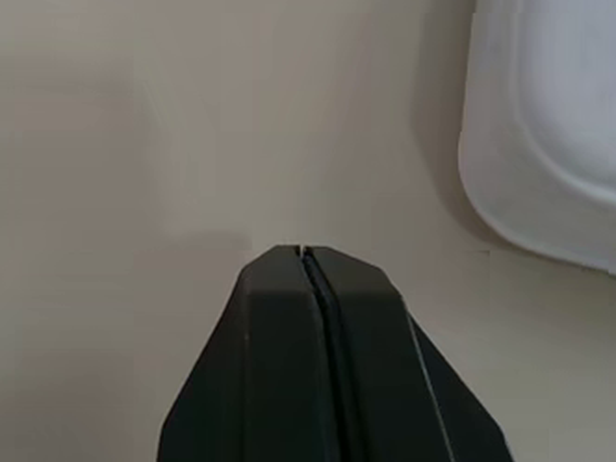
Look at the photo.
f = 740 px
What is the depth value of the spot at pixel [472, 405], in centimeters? Approximately 6.9 centimeters.
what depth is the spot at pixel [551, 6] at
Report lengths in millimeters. Roughly 122 millimeters.
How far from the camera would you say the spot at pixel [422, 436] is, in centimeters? Somewhere near 6.2 centimeters.
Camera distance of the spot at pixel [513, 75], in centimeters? 12.0 centimeters, roughly.
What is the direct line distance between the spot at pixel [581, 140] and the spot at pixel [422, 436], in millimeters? Best guess: 68 millimeters.
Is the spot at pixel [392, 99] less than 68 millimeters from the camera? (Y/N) N
